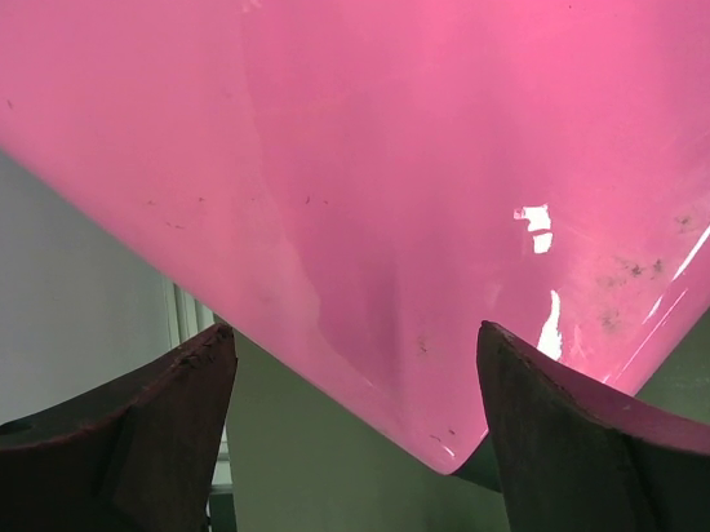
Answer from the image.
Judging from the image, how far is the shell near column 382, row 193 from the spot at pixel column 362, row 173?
1.2 cm.
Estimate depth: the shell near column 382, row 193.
22.0 cm.
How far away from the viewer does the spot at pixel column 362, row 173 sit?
21.7 cm.
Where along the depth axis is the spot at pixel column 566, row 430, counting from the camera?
8.5 cm.
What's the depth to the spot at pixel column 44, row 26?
21.6 cm.
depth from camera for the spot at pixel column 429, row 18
20.6 cm.
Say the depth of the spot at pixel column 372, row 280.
22.7 cm.
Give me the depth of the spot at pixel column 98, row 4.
21.5 cm.
